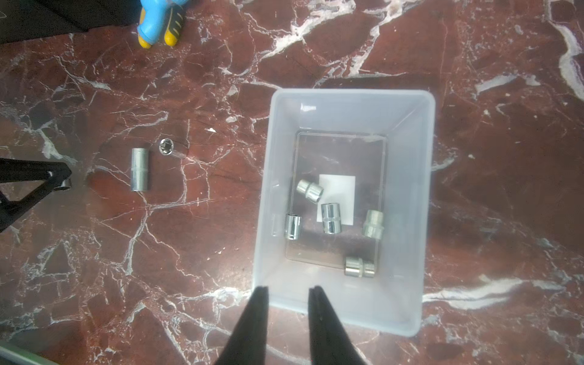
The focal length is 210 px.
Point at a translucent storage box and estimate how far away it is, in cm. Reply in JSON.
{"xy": [357, 136], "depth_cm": 20.8}
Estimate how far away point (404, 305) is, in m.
0.139
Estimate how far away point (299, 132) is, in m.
0.219
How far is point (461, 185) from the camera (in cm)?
18.9
